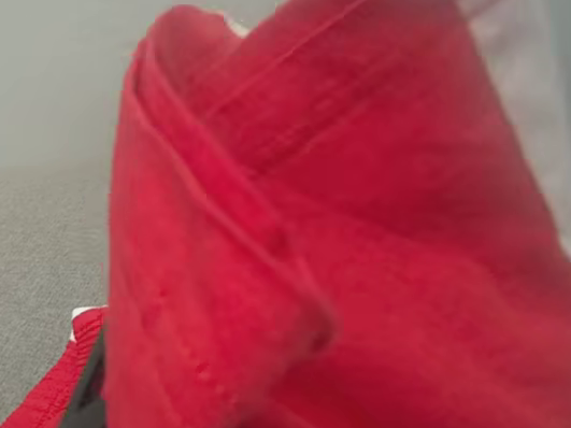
Compute the depth difference, the spot at pixel (x=120, y=3) minus the spot at pixel (x=25, y=317).
A) 600 millimeters
B) 233 millimeters
C) 374 millimeters
C
Measure how far the spot at pixel (x=68, y=79) and the spot at pixel (x=27, y=218) are from each other.
A) 1849 millimeters
B) 434 millimeters
C) 896 millimeters
D) 211 millimeters
B
Which lies at a shorter distance from the camera: the spot at pixel (x=68, y=79) or the spot at pixel (x=27, y=218)?
A) the spot at pixel (x=68, y=79)
B) the spot at pixel (x=27, y=218)
B
The spot at pixel (x=119, y=40) is less than 500 millimeters from camera, true?
A) Yes
B) No
B
Please report the distance between the lens and the spot at pixel (x=98, y=53).
A) 178 millimeters
B) 1337 millimeters
C) 348 millimeters
D) 682 millimeters
D
I'd like the distance from the camera to the spot at pixel (x=102, y=70).
A) 699 millimeters
B) 1319 millimeters
C) 370 millimeters
A
